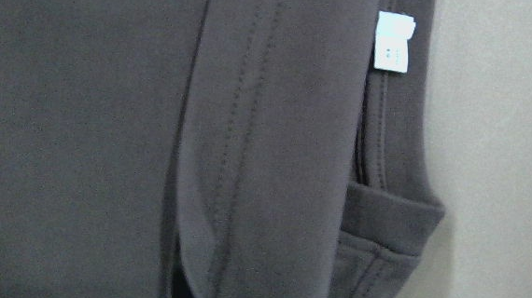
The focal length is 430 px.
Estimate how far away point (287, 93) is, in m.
0.14
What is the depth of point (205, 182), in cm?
13.4
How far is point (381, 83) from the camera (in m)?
0.14
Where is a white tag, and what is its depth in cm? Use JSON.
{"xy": [394, 42], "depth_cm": 14.1}
